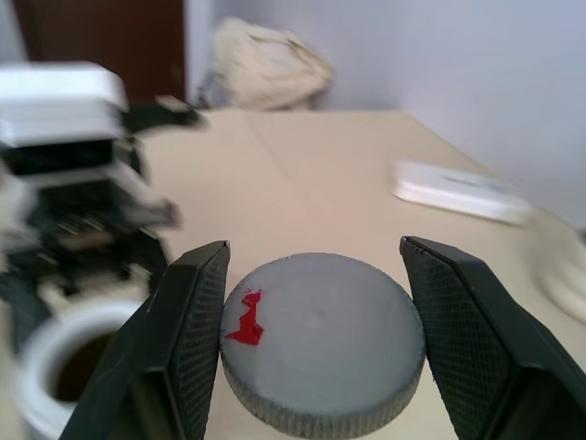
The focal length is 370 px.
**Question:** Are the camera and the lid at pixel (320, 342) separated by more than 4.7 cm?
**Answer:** Yes

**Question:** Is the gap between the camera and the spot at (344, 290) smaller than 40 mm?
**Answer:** No

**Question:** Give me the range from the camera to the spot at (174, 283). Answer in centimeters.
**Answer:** Approximately 7.2 cm

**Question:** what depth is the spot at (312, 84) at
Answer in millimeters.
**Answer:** Approximately 1015 mm

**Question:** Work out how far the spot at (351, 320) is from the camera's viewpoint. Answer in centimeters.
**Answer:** Approximately 8.3 cm

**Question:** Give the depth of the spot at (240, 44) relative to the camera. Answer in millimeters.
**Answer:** Approximately 1027 mm

